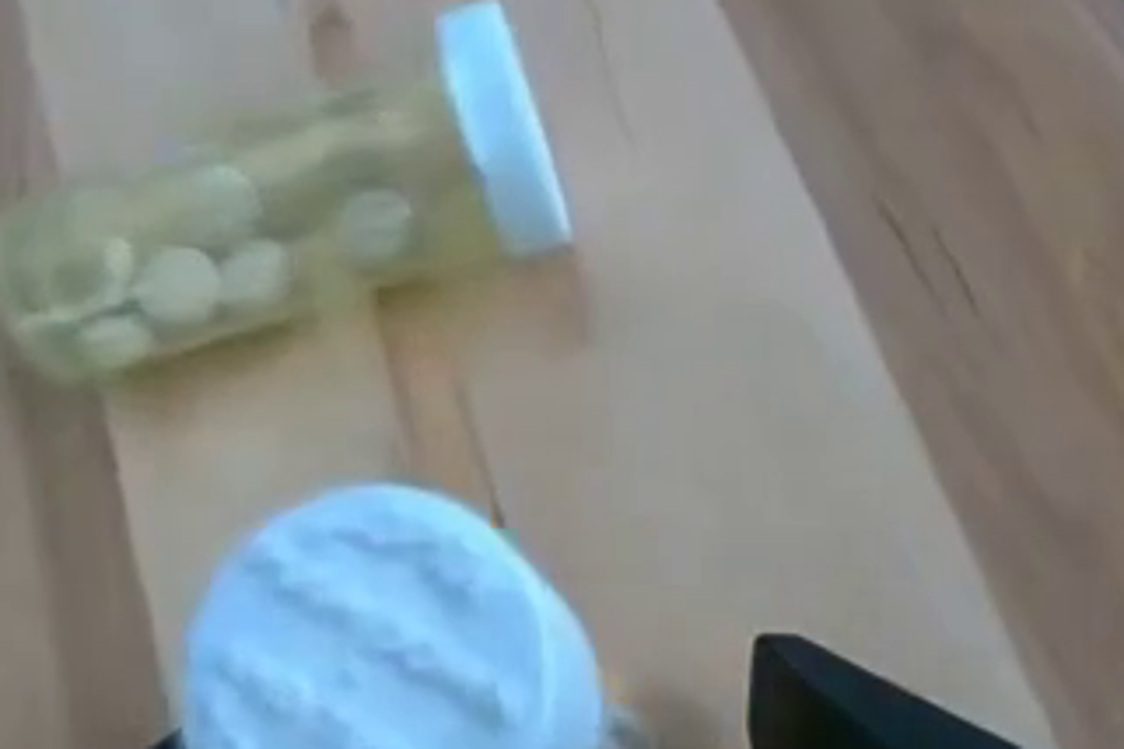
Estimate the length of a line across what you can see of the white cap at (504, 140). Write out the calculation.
Actual size ≈ 2.7 cm
Opposite edges: (463, 10), (540, 250)
Size in pixels = sqrt((540 - 463)^2 + (250 - 10)^2) = 252 px
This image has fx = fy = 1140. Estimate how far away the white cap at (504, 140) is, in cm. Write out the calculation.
Depth = focal length * actual size / size in pixels = 1140 * 2.7 / 252 = 12.2 cm
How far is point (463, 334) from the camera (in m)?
0.13
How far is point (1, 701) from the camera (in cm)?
13.4
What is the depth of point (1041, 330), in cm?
11.8
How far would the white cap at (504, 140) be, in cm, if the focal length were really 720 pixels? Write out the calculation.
Depth = focal length * actual size / size in pixels = 720 * 2.7 / 252 = 7.7 cm
